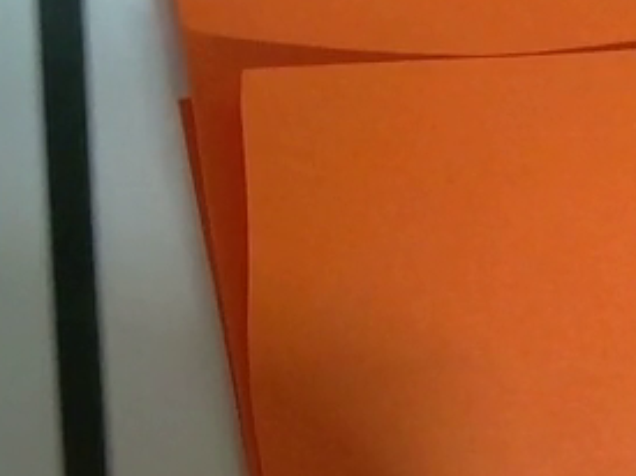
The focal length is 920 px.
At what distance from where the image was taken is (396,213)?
0.089 m

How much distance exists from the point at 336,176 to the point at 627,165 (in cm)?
3.6

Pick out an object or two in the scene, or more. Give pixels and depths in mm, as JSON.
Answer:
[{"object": "folded orange paper", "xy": [516, 322], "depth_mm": 94}]

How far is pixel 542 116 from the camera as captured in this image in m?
0.096

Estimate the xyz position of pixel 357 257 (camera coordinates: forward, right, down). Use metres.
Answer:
(0.087, 0.004, 0.002)

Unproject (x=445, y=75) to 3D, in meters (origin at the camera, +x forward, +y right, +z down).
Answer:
(0.091, 0.013, -0.016)

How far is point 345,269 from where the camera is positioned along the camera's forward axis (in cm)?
8.7

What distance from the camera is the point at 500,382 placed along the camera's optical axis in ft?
0.307

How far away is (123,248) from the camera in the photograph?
3.25 inches

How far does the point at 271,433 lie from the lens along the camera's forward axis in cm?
8.5

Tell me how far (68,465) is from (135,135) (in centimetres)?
2.9

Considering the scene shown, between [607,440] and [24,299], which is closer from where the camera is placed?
[24,299]

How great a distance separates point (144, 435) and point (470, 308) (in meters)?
0.034

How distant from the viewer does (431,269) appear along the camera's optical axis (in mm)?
90

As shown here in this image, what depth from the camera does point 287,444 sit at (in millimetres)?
86
